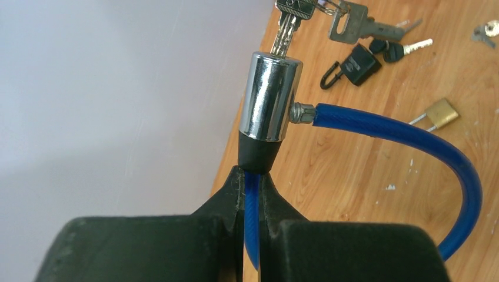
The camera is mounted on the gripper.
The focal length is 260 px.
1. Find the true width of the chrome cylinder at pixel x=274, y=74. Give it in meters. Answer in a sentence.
The chrome cylinder at pixel x=274, y=74 has a width of 0.023 m.
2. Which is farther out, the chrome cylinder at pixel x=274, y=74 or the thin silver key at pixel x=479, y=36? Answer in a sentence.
Measured from the camera, the farther of the chrome cylinder at pixel x=274, y=74 and the thin silver key at pixel x=479, y=36 is the thin silver key.
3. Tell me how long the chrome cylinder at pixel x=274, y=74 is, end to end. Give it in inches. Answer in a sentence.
The maximum extent of the chrome cylinder at pixel x=274, y=74 is roughly 1.5 in.
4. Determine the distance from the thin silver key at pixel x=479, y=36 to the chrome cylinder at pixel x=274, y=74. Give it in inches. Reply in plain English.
Straight-line distance, the thin silver key at pixel x=479, y=36 to the chrome cylinder at pixel x=274, y=74: 13.3 in.
